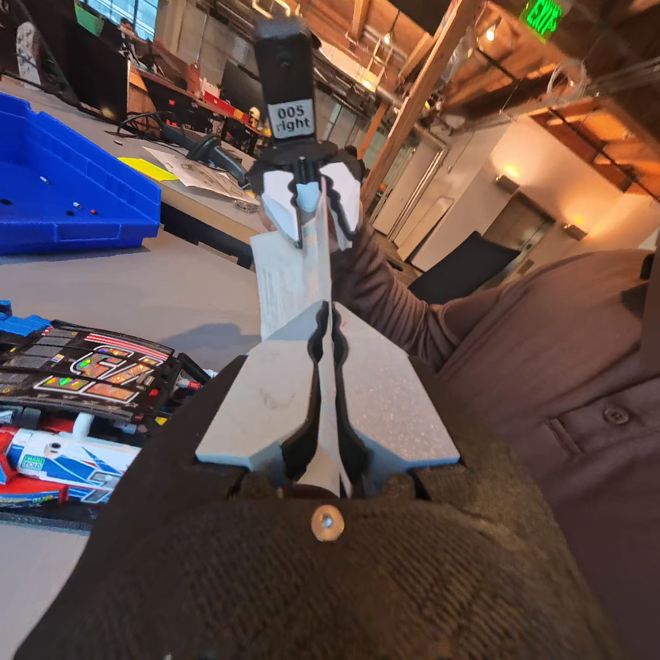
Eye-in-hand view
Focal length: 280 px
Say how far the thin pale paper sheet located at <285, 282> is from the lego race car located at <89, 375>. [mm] 142 mm.
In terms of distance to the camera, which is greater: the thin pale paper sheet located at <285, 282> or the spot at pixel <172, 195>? The spot at pixel <172, 195>.
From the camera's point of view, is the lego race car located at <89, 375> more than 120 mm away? Yes.
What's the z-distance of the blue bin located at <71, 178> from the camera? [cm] 46.1 cm.
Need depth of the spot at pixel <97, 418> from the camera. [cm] 18.9 cm.
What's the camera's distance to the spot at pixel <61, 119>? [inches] 20.4 in.
